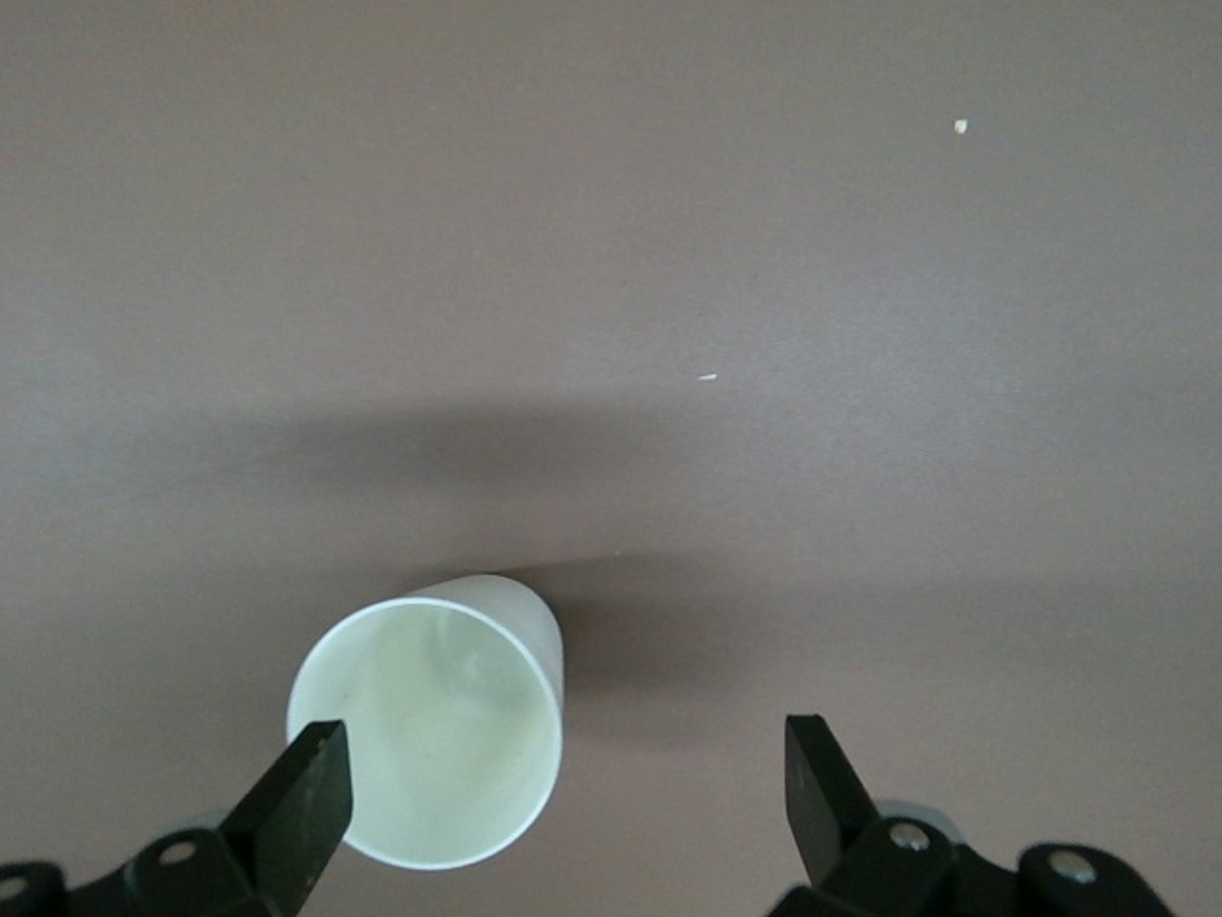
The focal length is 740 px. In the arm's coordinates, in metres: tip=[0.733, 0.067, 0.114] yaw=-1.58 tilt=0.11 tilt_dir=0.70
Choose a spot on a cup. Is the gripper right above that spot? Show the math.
Cup: at (443, 677)
Going straight down, the gripper lands at: (606, 609)
Offset right in the image ≈ -0.063 m
Offset up in the image ≈ -0.026 m
Image right, in the arm's axes = (cos(yaw), sin(yaw)) = (cos(-1.58), sin(-1.58)) = (-0.009, -1.000)
Image up, in the arm's axes = (-sin(yaw), cos(yaw)) = (1.000, -0.009)
Move = offset right × image right + offset up × image up = -0.063 × (-0.009, -1.000) + (-0.026) × (1.000, -0.009) = (-0.025, 0.063) m
Target = tip + move = (0.733, 0.067) + (-0.025, 0.063) = (0.708, 0.130) m
Length of the move = √((-0.025)² + 0.063²) = 0.068 m
Lined up (within 0.02 m)? 0.068 ≥ 0.02, so no
